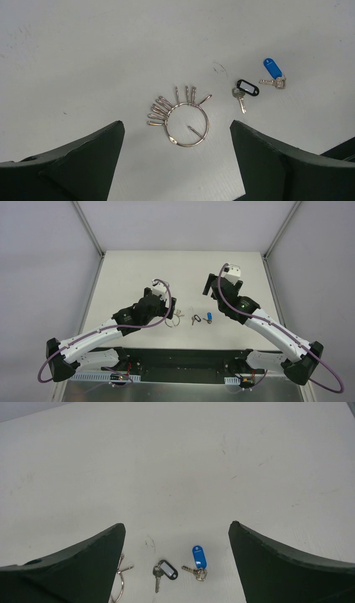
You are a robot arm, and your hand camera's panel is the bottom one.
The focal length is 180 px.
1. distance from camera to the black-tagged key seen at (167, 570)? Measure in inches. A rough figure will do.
approximately 15 inches
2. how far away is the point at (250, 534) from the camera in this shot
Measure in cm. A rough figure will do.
approximately 11 centimetres
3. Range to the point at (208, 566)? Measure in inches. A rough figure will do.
approximately 14 inches
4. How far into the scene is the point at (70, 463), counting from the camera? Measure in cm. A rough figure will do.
approximately 50 centimetres
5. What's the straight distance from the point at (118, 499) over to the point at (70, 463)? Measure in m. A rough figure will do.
approximately 0.19 metres
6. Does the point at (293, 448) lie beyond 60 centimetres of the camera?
no
